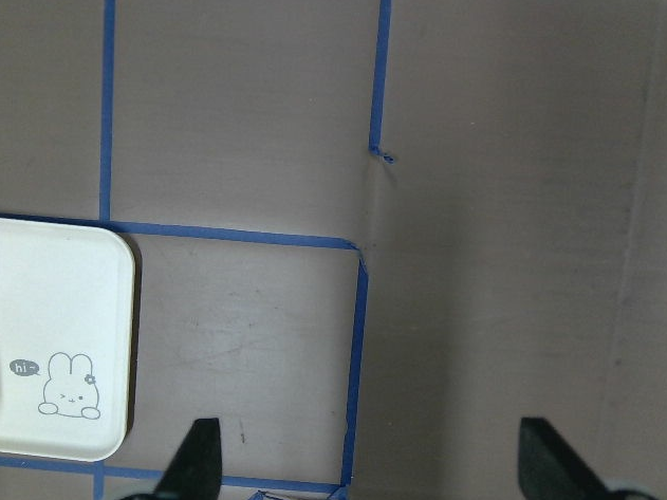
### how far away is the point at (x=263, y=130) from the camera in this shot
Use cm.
About 44.0 cm.

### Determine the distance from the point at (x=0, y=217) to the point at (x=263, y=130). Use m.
About 0.257 m.

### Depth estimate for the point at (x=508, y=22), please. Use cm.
About 42.7 cm.

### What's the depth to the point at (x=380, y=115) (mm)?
About 437 mm.

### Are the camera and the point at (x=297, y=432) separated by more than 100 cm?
No.

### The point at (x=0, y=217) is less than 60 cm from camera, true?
Yes.

